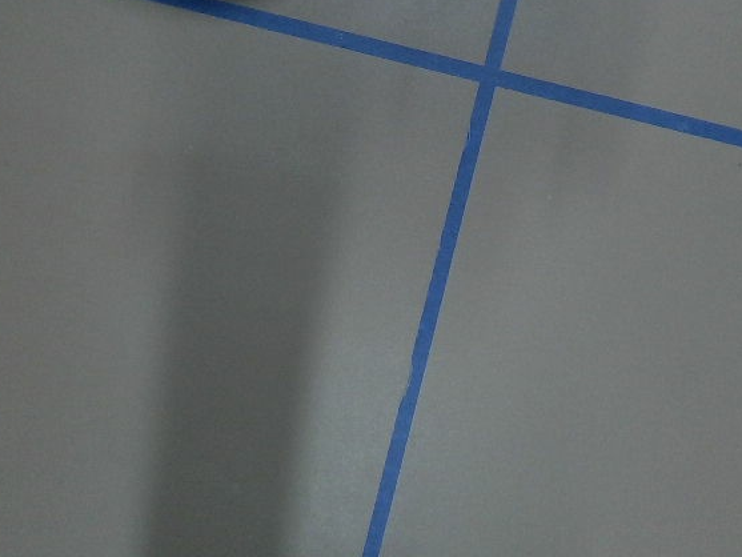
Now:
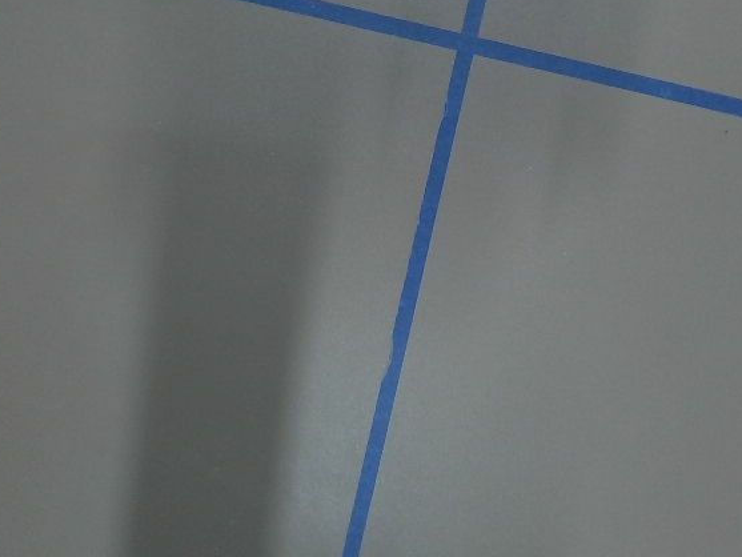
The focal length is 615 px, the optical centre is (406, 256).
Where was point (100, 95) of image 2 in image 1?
[134, 119]
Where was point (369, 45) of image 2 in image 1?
[395, 76]
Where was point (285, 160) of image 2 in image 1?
[311, 185]
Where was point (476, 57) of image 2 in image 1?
[498, 89]
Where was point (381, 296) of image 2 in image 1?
[401, 318]
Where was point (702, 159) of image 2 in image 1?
[716, 190]
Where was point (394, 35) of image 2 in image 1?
[419, 66]
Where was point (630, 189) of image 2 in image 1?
[646, 219]
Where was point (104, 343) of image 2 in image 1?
[131, 359]
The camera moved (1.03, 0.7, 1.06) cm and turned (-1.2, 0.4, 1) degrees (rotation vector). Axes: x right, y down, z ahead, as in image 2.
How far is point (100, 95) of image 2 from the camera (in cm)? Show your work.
Same point in image 1: (134, 119)
Lens distortion: small
Without the rotation = (134, 119) rotated by (1.2, -0.4, -1) degrees = (125, 110)
Parallax in x = 125 - 100 = 25 px
Pixels from centre = 125 - 406 = -281 px
Depth = (focal length * move right - pixels from centre * move ahead) / parallax = (615 * 1.03 - (-281) * 1.06) / 25 = (633.45 - (-297.86)) / 25 = 931.31 / 25 = 37.3 cm
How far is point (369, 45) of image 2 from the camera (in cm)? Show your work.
Same point in image 1: (395, 76)
Lens distortion: small
Without the rotation = (395, 76) rotated by (1.2, -0.4, -1) degrees = (387, 62)
Parallax in x = 387 - 369 = 18 px
Pixels from centre = 387 - 406 = -19 px
Depth = (focal length * move right - pixels from centre * move ahead) / parallax = (615 * 1.03 - (-19) * 1.06) / 18 = (633.45 - (-20.14)) / 18 = 653.59 / 18 = 36.3 cm
